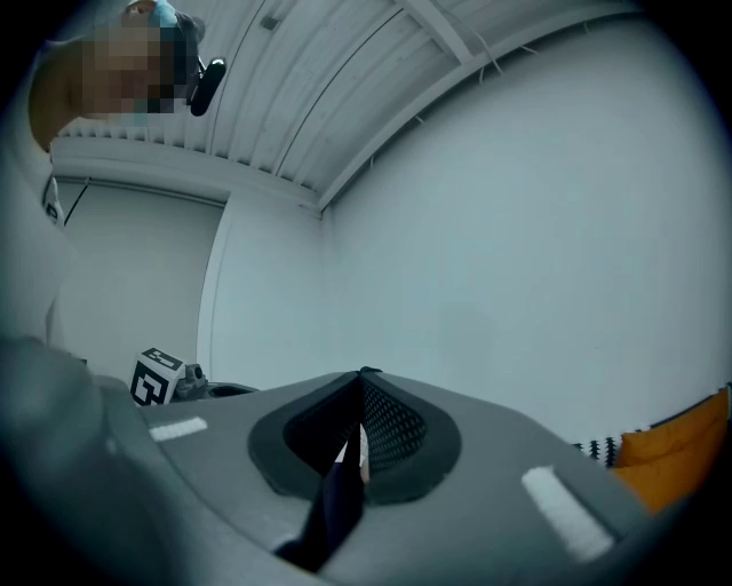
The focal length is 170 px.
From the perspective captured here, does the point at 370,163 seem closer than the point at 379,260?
No

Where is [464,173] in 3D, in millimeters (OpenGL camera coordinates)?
(628, 735, -885)

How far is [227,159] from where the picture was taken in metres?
1.304

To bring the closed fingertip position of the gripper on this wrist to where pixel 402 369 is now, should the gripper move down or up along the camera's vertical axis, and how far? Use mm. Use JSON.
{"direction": "down", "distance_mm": 458}

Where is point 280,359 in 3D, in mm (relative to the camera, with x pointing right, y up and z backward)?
(-725, -603, -1335)

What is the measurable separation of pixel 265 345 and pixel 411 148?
210.1cm

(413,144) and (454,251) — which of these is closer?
(454,251)

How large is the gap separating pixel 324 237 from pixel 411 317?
144.6cm

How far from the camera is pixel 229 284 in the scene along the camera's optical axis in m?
1.243

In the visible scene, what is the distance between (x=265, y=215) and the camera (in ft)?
5.298

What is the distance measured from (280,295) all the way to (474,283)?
1518 mm

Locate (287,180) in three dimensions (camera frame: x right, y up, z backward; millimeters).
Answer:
(-939, 1318, -1781)

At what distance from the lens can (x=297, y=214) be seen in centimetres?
187.3

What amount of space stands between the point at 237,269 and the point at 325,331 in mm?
1007

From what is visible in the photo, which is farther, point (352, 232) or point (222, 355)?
point (352, 232)

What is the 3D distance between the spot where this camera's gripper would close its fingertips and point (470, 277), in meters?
0.923

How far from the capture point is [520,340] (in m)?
0.605

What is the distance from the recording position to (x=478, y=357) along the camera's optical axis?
735mm

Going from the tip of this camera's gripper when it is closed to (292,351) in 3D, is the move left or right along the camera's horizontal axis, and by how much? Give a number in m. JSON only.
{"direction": "left", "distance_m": 0.644}

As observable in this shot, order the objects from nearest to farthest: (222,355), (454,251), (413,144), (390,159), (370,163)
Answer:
(454,251), (222,355), (413,144), (390,159), (370,163)

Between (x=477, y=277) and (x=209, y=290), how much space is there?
6.138ft

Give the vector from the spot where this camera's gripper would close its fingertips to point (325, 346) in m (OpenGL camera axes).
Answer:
(-0.389, -0.506, -1.528)

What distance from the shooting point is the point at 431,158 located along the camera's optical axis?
42.53 inches

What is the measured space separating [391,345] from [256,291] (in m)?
1.216

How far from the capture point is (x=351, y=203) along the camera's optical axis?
176.2cm

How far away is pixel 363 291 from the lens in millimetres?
1406

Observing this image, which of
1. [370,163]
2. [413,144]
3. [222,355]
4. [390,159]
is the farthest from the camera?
[370,163]
